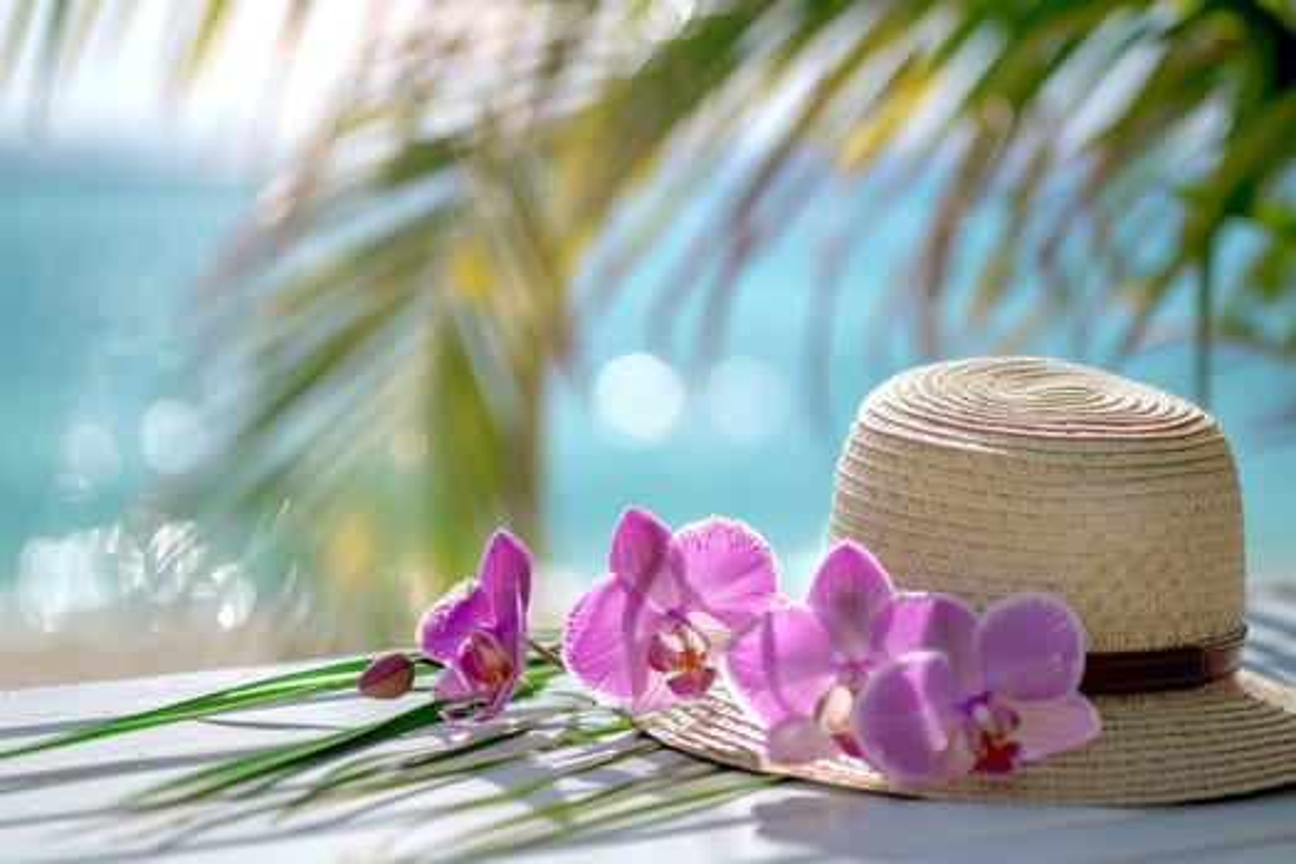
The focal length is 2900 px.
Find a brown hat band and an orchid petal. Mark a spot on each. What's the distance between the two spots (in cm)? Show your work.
Brown hat band: pixel (1161, 667), depth ~ 127.9 cm
Orchid petal: pixel (615, 643), depth ~ 125.1 cm
Difference in the image plane ~ 24.0 cm
Depth difference = 127.9 - 125.1 = 2.8 cm
Distance = sqrt(difference in the image plane**2 + depth difference**2) = sqrt(24.0**2 + 2.8**2) = 24.2 cm
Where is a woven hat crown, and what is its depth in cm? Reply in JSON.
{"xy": [1052, 497], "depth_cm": 125.5}
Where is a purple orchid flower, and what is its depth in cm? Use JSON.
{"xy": [973, 687], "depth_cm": 116.9}
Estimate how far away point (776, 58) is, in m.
1.868
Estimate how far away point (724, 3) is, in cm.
187.5
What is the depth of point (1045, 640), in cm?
116.9
